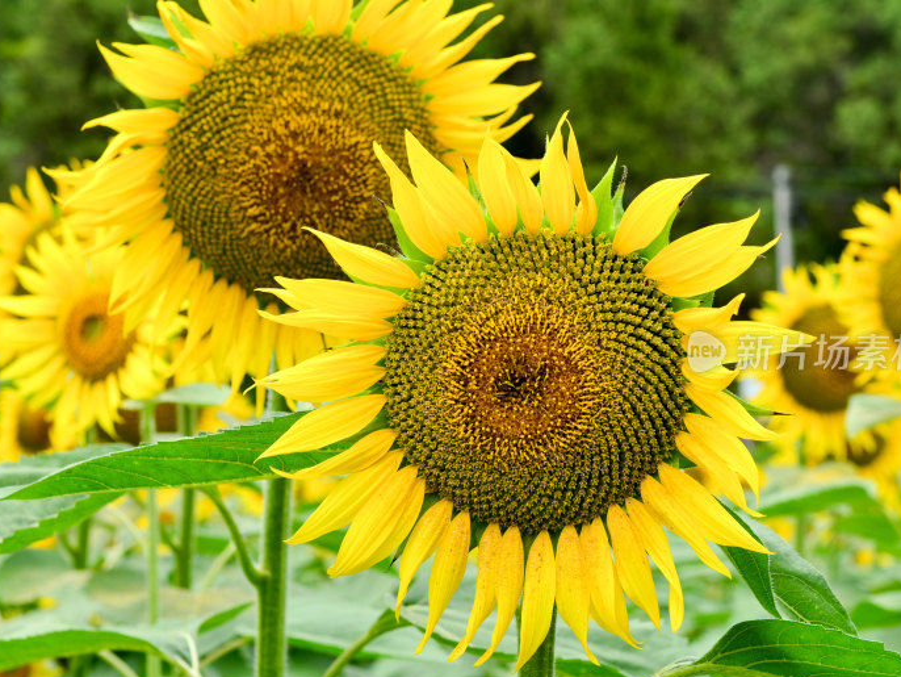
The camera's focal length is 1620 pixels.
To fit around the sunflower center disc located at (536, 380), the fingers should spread 15cm.
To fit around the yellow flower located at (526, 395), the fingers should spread 26cm.
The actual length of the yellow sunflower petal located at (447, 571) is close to 7cm.
